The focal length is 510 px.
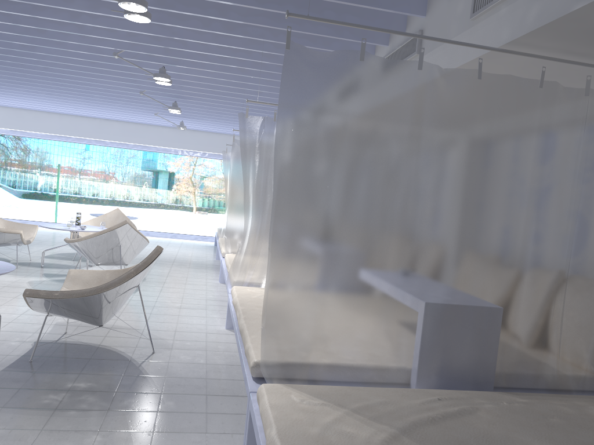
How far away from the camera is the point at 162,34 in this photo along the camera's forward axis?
442cm

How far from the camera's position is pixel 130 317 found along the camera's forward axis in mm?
4475

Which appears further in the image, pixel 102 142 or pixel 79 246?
pixel 102 142

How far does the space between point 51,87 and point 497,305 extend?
754cm

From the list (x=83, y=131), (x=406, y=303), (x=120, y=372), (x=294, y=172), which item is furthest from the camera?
(x=83, y=131)

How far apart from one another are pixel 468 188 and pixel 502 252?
369 millimetres

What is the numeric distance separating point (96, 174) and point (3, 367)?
10400 millimetres

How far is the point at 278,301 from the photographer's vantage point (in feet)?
7.56

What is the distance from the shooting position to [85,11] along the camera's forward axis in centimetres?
398

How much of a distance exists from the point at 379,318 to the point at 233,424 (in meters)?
0.95

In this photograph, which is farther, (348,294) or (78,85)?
(78,85)

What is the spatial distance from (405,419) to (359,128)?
4.04 feet

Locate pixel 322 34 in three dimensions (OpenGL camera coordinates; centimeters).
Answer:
(19, 145, -396)

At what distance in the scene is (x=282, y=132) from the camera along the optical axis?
2.23m

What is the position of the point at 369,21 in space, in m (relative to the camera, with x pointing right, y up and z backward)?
(0.51, 1.43, -3.66)

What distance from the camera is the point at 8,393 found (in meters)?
2.71

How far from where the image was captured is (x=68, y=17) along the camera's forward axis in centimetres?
428

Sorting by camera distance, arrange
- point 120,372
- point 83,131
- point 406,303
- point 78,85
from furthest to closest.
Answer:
point 83,131 → point 78,85 → point 120,372 → point 406,303

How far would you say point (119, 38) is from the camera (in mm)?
4691

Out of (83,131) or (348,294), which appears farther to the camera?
(83,131)

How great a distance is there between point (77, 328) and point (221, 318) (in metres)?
1.28

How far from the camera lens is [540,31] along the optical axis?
220 cm

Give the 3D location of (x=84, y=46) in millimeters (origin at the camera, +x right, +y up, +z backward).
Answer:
(-2181, 1811, -5292)
